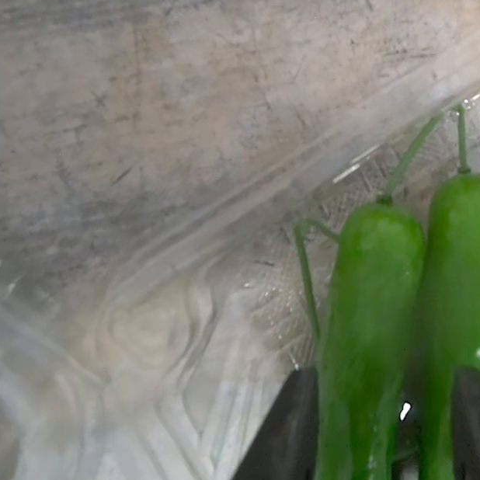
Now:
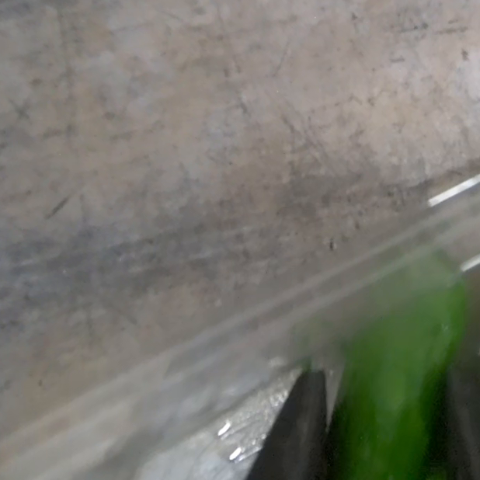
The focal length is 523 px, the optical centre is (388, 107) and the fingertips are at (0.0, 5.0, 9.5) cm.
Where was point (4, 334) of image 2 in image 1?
[71, 275]
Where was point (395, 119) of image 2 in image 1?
[381, 119]
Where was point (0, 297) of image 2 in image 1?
[71, 245]
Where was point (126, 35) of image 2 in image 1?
[183, 47]
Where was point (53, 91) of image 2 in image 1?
[125, 86]
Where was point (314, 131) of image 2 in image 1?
[321, 126]
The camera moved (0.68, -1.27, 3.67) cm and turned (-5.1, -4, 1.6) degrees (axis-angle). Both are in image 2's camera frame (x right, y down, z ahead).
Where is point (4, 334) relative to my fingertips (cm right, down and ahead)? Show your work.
In image 1: (71, 275)
Lens distortion: small
Without the rotation = (71, 275) rotated by (5.1, 4, -1.6) degrees = (130, 227)
Parallax in x = 130 - 4 = 126 px
Pixels from centre = 130 - 388 = -258 px
Depth = (focal length * move right - pixels from centre * move ahead) / parallax = (523 * 0.68 - (-258) * 3.67) / 126 = (355.64 - (-946.86)) / 126 = 1302.5 / 126 = 10.3 cm
Right of the camera ~ -7.6 cm
Down from the camera ~ 4.2 cm
Offset = (right, down, depth) - fingertips = (-7.6, 4.2, 10.3) - (0.0, 5.0, 9.5) = (-7.6, -0.8, 0.8) cm
Between the fingers? no
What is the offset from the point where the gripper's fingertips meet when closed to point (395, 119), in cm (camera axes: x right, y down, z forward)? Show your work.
In image 1: (381, 119)
Lens distortion: small
Without the rotation = (381, 119) rotated by (5.1, 4, -1.6) degrees = (417, 72)
Parallax in y = 72 - 119 = -47 px
Pixels from centre = 72 - 107 = -35 px
Depth = (focal length * move down - pixels from centre * move ahead) / parallax = (523 * (-1.27) - (-35) * 3.67) / (-47) = (-664.21 - (-128.45)) / (-47) = -535.76 / (-47) = 11.4 cm
Right of the camera = (x - centre x) * depth / focal length = (395 - 388) * 11.4 / 523 = 0.2 cm
Down from the camera = (y - centre y) * depth / focal length = (119 - 107) * 11.4 / 523 = 0.3 cm
Offset = (right, down, depth) - fingertips = (0.2, 0.3, 11.4) - (0.0, 5.0, 9.5) = (0.2, -4.7, 1.9) cm
Between the fingers? no
